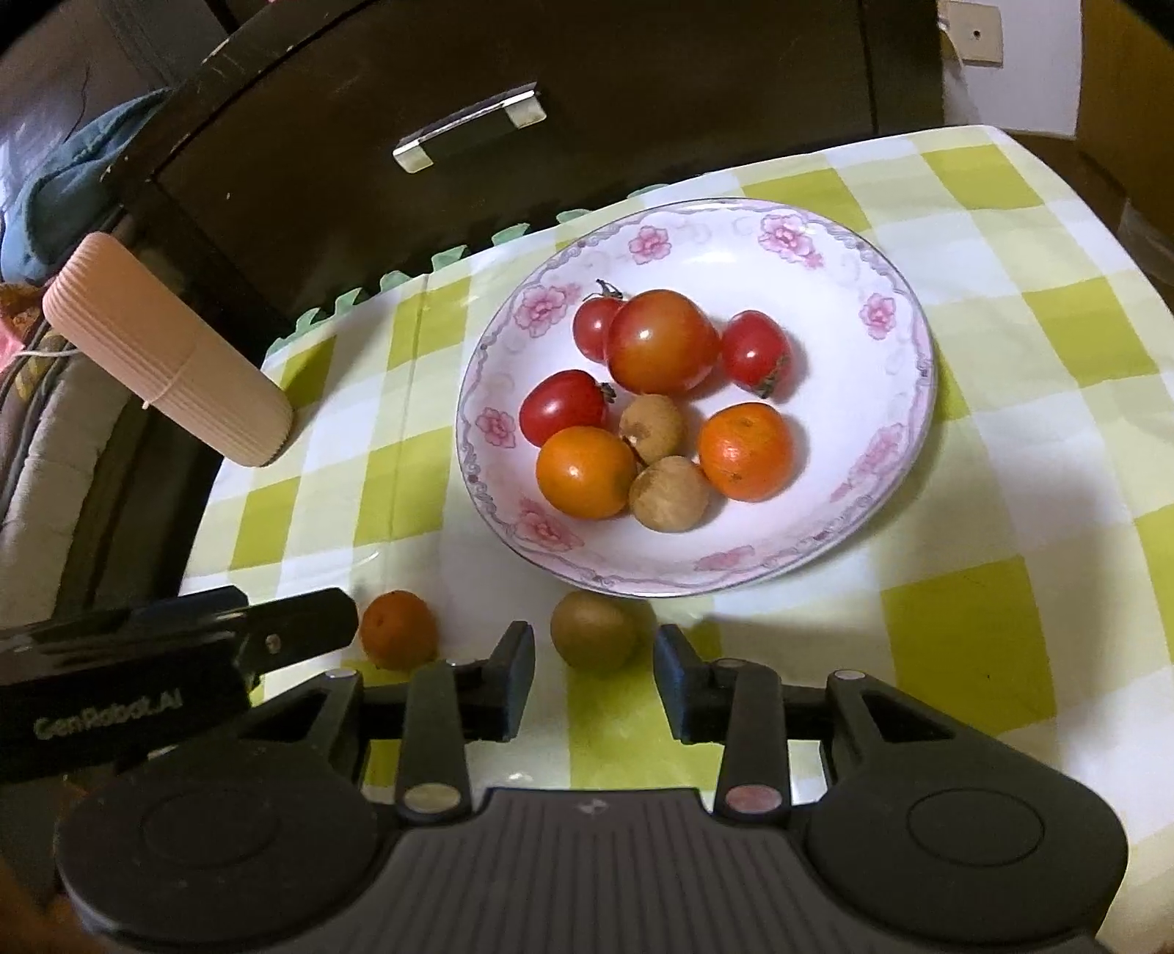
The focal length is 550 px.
Query: Listing them left to right as the camera sees them, which should I name first, the pink ribbed cylinder at column 173, row 336 or the metal handle?
Result: The pink ribbed cylinder
Query: If a laser pointer's dot moved from the small orange fruit at column 743, row 445 to the metal handle on a screen displaying this picture, would it travel right or left?
Result: Left
Query: Would tapping the green-checked cloth at column 1009, row 588 from the left move it closer to the middle of the image?
Result: No
Query: If the photo is cropped starting at the upper edge, would the metal handle be removed before the pink ribbed cylinder at column 173, row 336?
Result: Yes
Query: If the green-checked cloth at column 1009, row 588 were pushed to the right in the image, would it end up nearer the photo's centre?
Result: No
